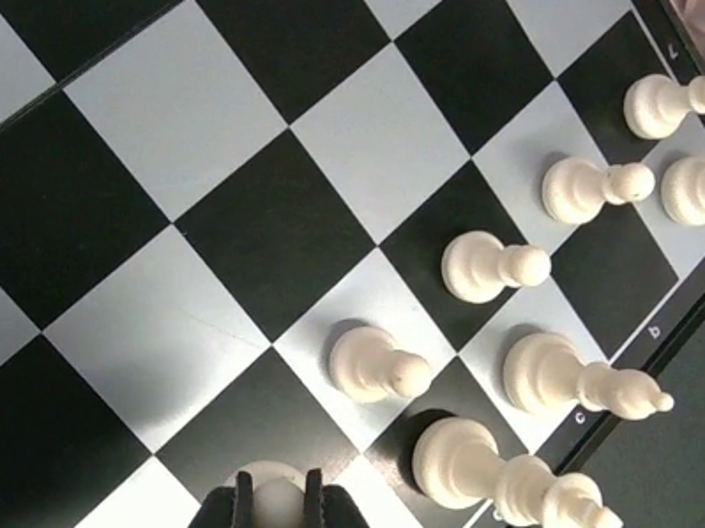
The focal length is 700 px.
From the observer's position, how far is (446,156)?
6.22 inches

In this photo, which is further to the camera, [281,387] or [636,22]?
[636,22]

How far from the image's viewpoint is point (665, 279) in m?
0.187

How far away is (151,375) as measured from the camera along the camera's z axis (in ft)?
0.421

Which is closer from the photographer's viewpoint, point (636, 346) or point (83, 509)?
point (83, 509)

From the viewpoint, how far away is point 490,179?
16.3 centimetres

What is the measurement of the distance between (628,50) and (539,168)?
4.2cm

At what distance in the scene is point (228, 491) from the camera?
0.279 feet

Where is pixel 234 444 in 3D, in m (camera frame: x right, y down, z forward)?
(-0.024, 0.036, 0.135)

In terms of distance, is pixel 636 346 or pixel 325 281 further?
pixel 636 346

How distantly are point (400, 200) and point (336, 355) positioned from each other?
0.120 feet

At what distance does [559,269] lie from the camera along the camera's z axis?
17.2 cm

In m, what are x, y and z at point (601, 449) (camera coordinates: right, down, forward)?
(0.068, 0.052, 0.198)

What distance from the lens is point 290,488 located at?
10.3 centimetres

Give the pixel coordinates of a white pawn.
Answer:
(278, 507)

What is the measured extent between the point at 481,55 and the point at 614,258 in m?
0.060

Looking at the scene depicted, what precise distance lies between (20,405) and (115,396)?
17mm

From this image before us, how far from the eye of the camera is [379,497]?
0.149 meters
